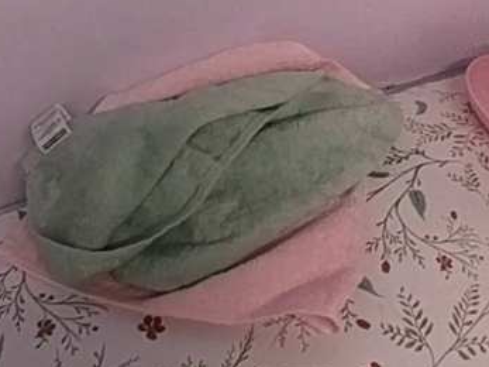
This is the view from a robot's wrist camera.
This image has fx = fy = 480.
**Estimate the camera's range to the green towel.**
Approx. 318 mm.

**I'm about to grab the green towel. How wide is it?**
Approx. 115 mm.

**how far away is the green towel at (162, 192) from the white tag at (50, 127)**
Approx. 95 mm.

